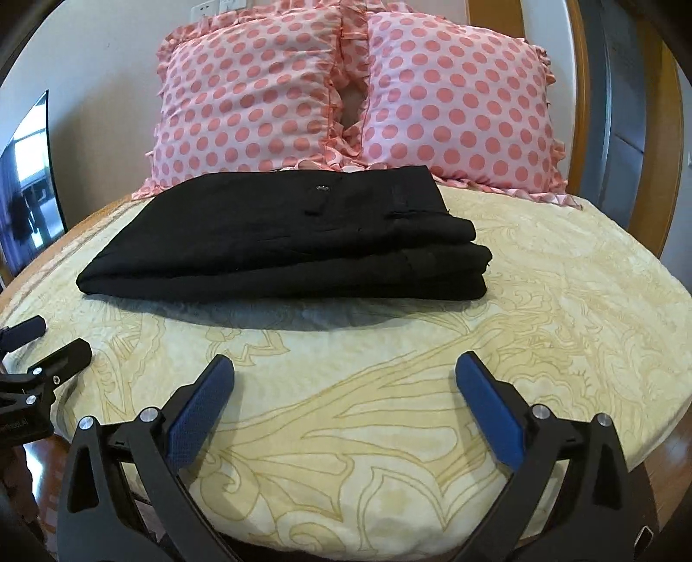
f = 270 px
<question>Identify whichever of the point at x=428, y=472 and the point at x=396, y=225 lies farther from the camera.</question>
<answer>The point at x=396, y=225</answer>
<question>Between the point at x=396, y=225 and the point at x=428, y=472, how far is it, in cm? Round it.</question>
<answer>12 cm</answer>
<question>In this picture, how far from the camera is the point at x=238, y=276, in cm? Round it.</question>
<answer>14 cm</answer>
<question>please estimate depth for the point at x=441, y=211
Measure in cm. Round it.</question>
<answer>20 cm</answer>
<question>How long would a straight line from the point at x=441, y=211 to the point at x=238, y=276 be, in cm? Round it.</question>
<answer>16 cm</answer>
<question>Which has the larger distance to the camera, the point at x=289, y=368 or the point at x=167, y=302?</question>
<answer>The point at x=167, y=302</answer>
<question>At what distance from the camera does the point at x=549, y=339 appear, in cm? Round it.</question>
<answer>12 cm</answer>
